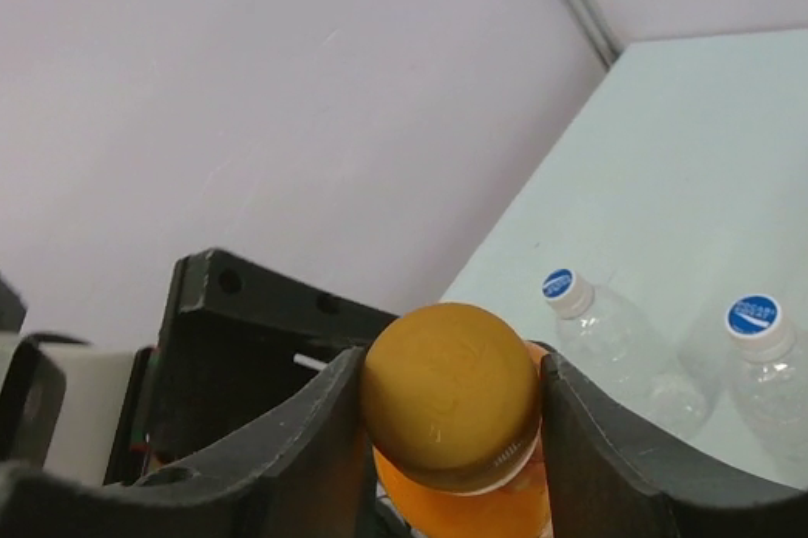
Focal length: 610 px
**Question:** If I poke the right side of the cap at x=759, y=328, as seen in the image, does it move closer to the bottle at x=609, y=339?
**Answer:** yes

**Question:** Measuring sideways from the cap at x=759, y=328, which edge of the frame, left or right, could a ruler reach only in the longest distance?
**Answer:** left

